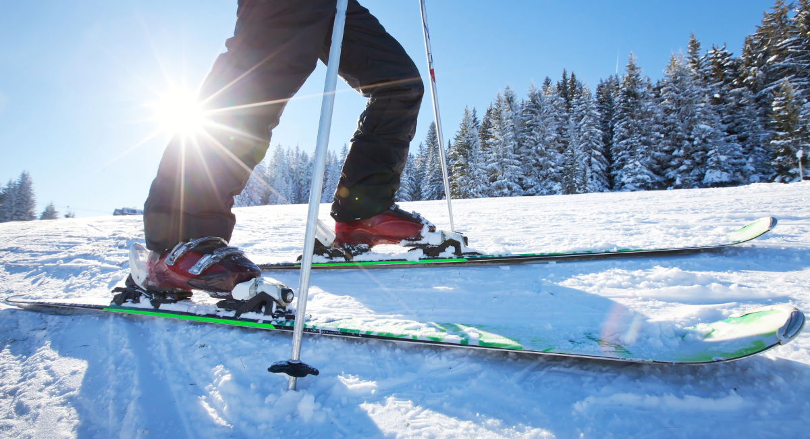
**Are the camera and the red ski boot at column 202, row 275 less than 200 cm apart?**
Yes.

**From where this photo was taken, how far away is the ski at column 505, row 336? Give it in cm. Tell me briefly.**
70.2 cm or so.

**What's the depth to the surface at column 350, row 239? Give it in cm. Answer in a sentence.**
It's 136.9 cm away.

